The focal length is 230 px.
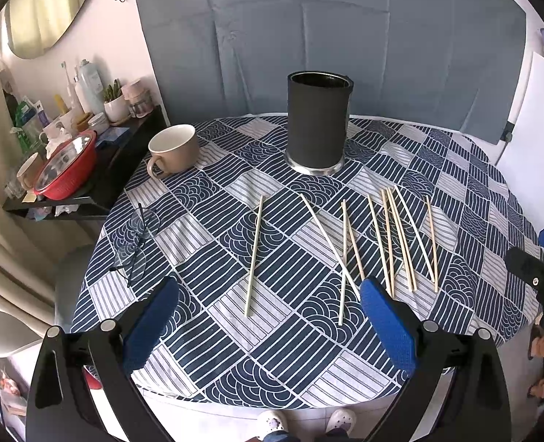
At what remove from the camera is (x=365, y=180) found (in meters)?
0.380

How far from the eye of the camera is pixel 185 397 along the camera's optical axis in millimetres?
181

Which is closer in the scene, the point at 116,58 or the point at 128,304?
the point at 128,304

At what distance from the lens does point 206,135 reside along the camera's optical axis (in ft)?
1.649

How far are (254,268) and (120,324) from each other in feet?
0.731

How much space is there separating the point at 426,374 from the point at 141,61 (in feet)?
2.290

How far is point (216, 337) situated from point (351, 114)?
1.929 ft

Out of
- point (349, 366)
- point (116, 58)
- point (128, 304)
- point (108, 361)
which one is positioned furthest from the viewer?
point (116, 58)

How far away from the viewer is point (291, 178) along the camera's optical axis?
38.9 centimetres

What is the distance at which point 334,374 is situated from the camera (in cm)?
19.7

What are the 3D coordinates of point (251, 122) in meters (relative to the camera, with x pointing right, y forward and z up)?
(-0.051, 0.523, 0.245)

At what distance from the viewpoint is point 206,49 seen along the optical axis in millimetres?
397

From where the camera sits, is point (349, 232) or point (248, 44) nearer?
point (349, 232)

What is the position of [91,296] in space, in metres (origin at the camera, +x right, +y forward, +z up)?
(-0.279, 0.252, -0.120)

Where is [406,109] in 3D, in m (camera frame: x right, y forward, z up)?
(0.382, 0.494, 0.310)

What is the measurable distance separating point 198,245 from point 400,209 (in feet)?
1.082

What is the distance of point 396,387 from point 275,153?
17.29 inches

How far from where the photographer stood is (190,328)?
0.771 feet

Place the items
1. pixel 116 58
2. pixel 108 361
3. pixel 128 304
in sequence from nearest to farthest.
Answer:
pixel 108 361, pixel 128 304, pixel 116 58

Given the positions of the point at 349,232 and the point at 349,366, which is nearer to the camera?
the point at 349,366

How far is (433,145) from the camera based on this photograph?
46.1 centimetres

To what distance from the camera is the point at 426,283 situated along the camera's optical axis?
253 mm

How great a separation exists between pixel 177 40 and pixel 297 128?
1.262ft
